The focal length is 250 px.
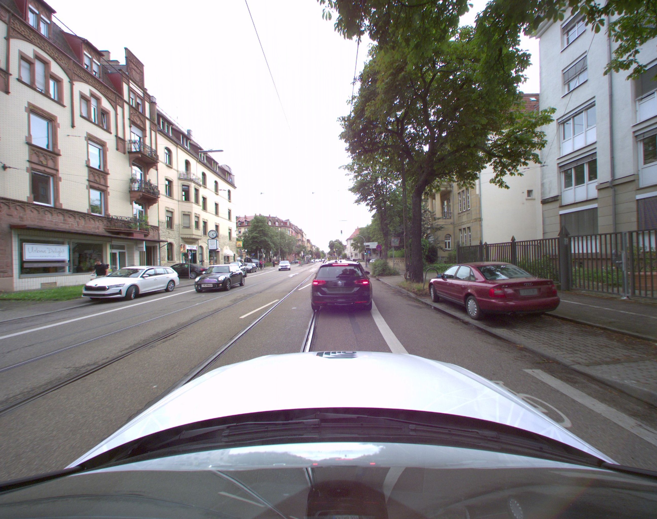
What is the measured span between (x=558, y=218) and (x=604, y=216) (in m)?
2.58

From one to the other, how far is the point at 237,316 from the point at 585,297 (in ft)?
34.1

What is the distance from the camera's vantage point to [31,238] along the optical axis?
49.2 feet

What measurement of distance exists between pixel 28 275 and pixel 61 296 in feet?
21.4

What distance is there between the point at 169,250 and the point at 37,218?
12940 millimetres

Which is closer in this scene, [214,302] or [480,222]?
[214,302]

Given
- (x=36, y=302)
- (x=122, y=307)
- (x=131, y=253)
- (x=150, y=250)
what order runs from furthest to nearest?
(x=150, y=250) → (x=131, y=253) → (x=36, y=302) → (x=122, y=307)

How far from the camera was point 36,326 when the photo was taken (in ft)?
21.7

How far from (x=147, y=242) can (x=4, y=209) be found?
34.2 ft

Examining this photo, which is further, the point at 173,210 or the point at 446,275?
the point at 173,210

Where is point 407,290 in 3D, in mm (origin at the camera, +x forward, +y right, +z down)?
(11271, 3434, 1482)

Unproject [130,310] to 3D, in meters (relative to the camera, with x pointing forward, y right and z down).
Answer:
(8.51, -7.01, 1.77)

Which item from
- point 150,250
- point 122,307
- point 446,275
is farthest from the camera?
point 150,250

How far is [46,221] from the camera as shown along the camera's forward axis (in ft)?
49.8

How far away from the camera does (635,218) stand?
455 inches

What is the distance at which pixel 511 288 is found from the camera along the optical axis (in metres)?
5.54

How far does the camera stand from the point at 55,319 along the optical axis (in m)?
7.40

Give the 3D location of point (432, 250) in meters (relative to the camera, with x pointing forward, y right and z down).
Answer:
(28.71, 11.59, -0.85)

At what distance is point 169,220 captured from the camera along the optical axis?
90.3ft

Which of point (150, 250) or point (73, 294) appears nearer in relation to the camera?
point (73, 294)

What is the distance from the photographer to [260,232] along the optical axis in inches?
2474

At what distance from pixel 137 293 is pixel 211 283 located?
3162mm

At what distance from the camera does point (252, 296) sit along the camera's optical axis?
35.3ft
